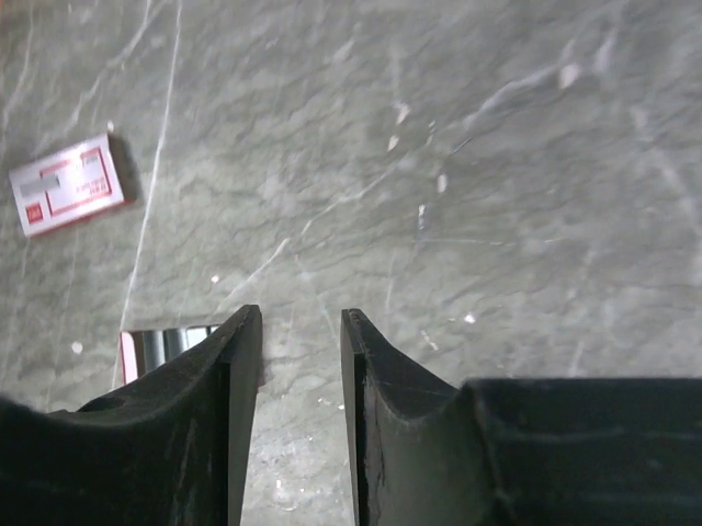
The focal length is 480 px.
distance camera the staples near (168,343)
Answer: Somewhere near 25.8 cm.
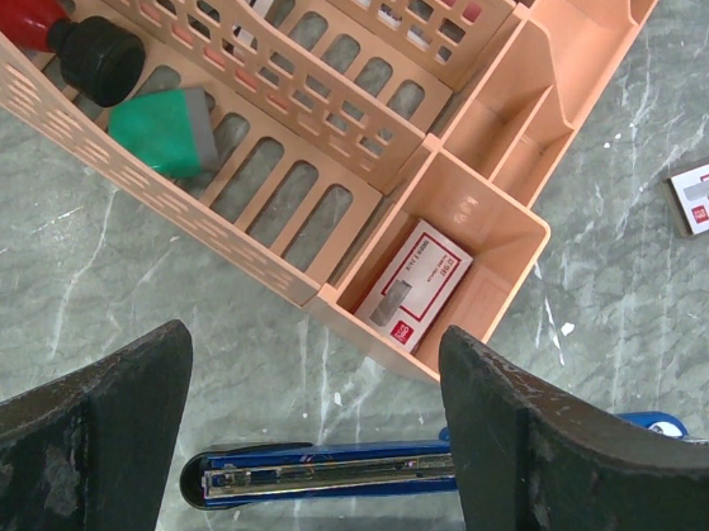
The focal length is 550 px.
distance camera the red-and-black stamp near (60,31)
Answer: Somewhere near 26.7 cm.
